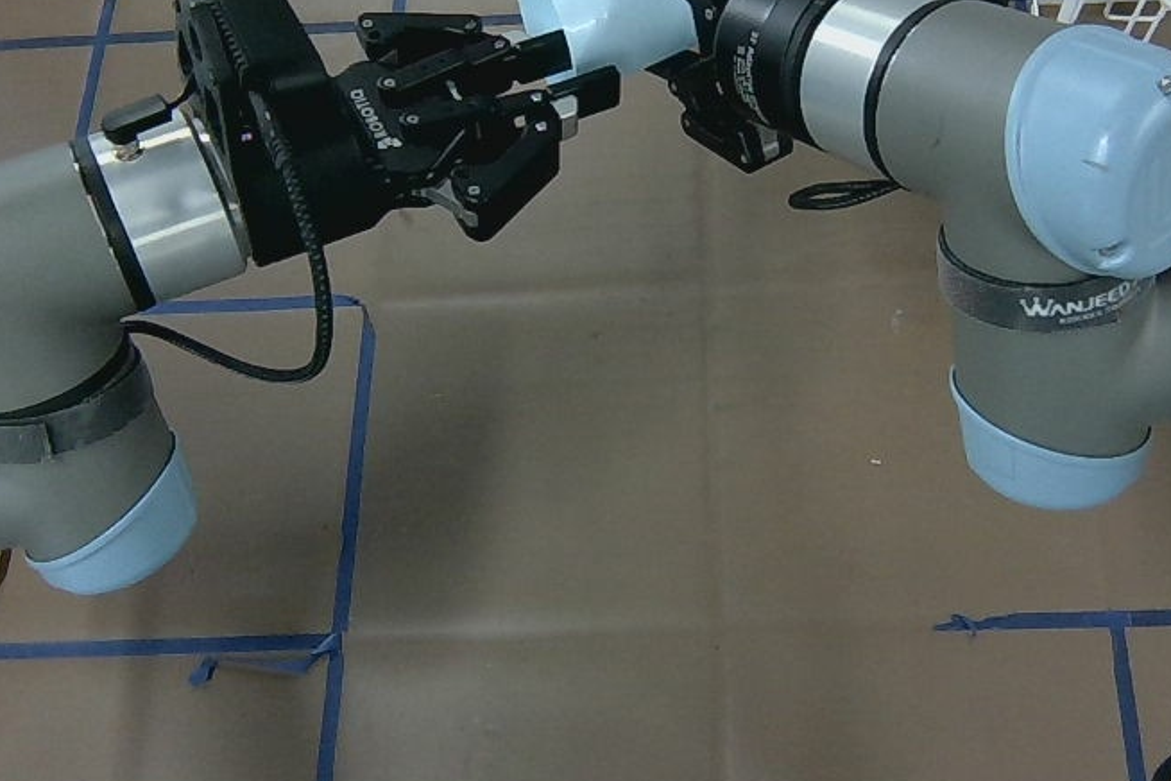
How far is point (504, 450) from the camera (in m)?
0.842
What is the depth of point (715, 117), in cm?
64.1
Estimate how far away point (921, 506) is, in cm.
80.9
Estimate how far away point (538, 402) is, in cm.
86.0
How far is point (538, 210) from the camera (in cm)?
91.7
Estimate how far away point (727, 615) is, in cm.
79.0
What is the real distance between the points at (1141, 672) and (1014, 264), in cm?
43.5
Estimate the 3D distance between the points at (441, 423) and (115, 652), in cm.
25.0
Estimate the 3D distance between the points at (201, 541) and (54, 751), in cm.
14.9
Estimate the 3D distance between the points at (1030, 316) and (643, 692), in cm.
42.6
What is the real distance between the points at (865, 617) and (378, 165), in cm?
42.9
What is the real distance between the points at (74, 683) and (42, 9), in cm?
55.4
